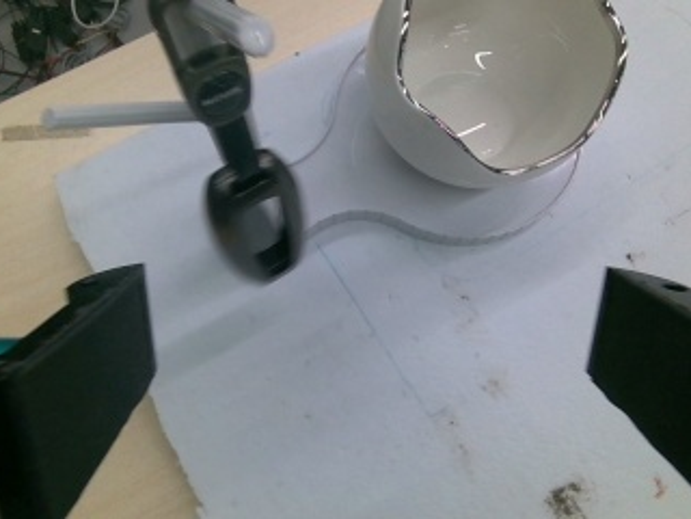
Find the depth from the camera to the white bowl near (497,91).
From the lens, the white bowl near (497,91) is about 31.6cm away.
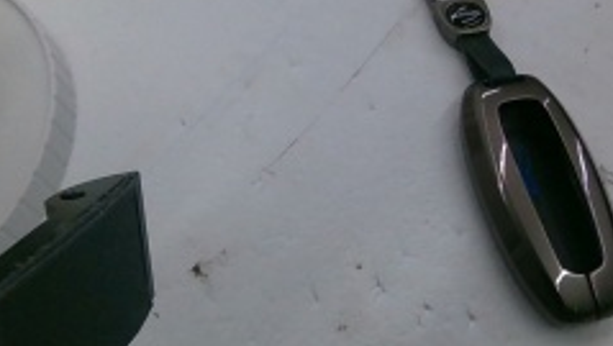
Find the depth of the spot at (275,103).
From the lens, the spot at (275,103) is about 21.3cm away.
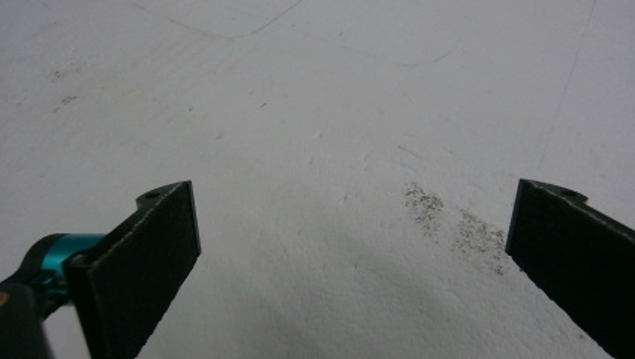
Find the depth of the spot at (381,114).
From the lens, the spot at (381,114) is about 18.5cm away.
